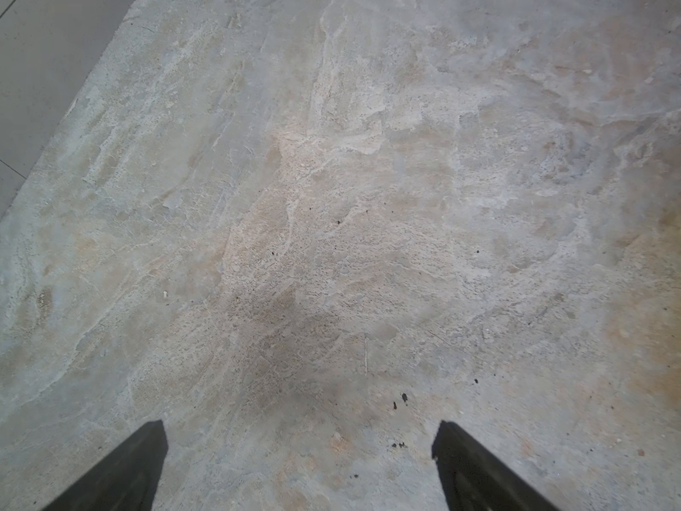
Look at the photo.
Q1. How far does the camera sit from the spot at (x=50, y=342)? Use a full sentence.
A1. Relative to the camera, the spot at (x=50, y=342) sits at a depth of 180 mm.

Q2. Give me the range from the camera to the spot at (x=513, y=284). Use a full sentence.
A2. In this image, the depth of the spot at (x=513, y=284) is roughly 227 mm.

Q3. Check: the spot at (x=295, y=218) nearer than 430 mm to camera?
A3. Yep.

Q4. How much distance separates the camera from the spot at (x=473, y=345)? Use a full sentence.
A4. The distance between the lens and the spot at (x=473, y=345) is 207 mm.

Q5. What is the distance between the camera and the spot at (x=439, y=235)? Use a full sentence.
A5. The distance between the lens and the spot at (x=439, y=235) is 237 mm.

